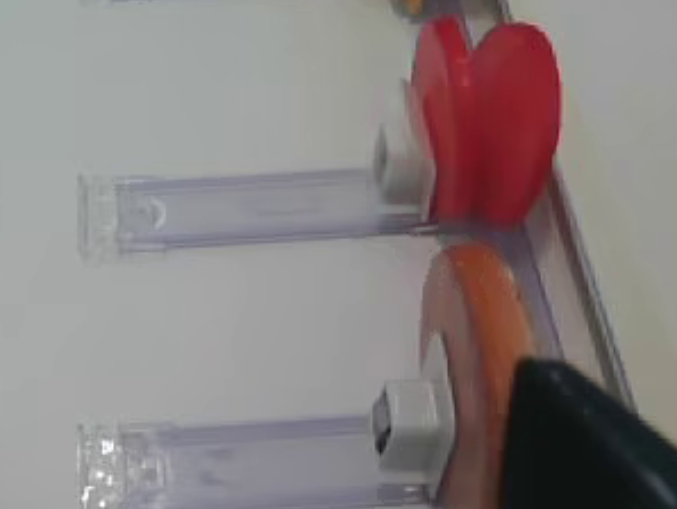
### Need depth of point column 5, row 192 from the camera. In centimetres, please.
47.4cm

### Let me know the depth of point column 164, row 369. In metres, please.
0.436m

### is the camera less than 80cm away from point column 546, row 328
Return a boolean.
true

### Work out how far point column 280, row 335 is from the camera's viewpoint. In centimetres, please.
44.9cm

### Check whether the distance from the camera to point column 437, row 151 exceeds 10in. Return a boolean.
true

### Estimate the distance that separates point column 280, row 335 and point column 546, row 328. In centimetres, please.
10.6cm

